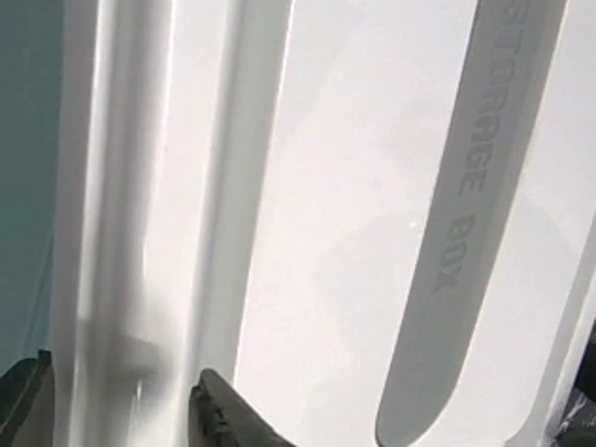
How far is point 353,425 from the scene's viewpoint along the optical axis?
21.4 centimetres

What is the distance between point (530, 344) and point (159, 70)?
0.191 meters

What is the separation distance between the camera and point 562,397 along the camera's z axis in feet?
0.996

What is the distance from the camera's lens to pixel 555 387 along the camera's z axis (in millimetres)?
296

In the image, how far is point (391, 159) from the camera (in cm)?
19.1

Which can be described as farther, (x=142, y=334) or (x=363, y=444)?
(x=363, y=444)

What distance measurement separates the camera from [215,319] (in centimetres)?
15.8

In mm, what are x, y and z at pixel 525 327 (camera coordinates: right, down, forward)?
(69, 33, 270)

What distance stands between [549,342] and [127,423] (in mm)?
185

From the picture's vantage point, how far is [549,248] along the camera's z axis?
0.864ft

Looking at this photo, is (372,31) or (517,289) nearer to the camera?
(372,31)

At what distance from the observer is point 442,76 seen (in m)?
0.197

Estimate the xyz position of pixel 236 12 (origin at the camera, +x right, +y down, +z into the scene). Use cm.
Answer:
(-1.0, -3.4, 13.6)

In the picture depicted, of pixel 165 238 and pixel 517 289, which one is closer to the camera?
pixel 165 238

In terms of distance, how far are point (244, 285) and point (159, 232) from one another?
33 mm

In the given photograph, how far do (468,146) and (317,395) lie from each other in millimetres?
72

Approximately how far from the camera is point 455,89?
7.97 inches

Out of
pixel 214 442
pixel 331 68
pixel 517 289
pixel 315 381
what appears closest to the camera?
pixel 214 442

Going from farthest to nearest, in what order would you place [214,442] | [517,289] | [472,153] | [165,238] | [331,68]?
1. [517,289]
2. [472,153]
3. [331,68]
4. [165,238]
5. [214,442]

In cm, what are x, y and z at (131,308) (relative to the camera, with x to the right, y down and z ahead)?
(-2.8, 1.4, 13.4)

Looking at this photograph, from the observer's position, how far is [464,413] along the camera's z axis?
260 mm

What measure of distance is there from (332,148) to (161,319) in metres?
0.055
